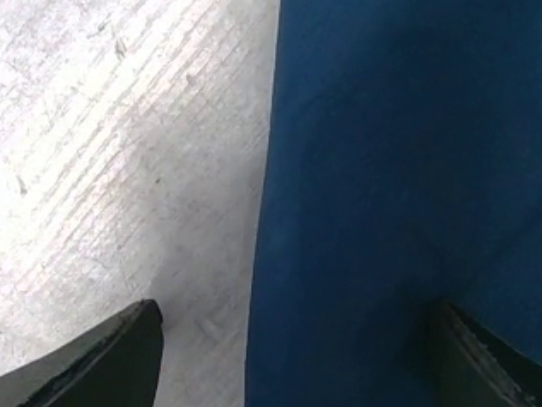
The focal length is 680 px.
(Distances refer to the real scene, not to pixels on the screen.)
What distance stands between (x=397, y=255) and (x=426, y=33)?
0.148 feet

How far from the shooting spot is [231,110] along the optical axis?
14.4 cm

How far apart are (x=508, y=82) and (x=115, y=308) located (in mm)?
98

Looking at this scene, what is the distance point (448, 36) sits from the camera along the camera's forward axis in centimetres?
13.2

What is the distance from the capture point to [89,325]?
0.508 ft

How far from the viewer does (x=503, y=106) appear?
134 mm

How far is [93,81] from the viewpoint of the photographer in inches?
5.62

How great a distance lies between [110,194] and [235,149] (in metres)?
0.029

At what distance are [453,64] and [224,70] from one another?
0.047m

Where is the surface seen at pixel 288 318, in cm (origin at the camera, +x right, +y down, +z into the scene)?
(0.4, 2.5, 14.2)

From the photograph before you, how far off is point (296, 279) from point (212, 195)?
0.026 meters

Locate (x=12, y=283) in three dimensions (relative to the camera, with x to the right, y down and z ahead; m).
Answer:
(-0.057, 0.018, 0.153)

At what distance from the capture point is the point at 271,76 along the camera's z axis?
14.2cm

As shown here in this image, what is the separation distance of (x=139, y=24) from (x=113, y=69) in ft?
0.034

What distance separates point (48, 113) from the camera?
0.144m

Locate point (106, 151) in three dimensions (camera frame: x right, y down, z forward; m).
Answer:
(-0.034, -0.011, 0.146)

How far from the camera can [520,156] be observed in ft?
0.445

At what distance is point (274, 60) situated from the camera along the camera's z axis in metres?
0.141
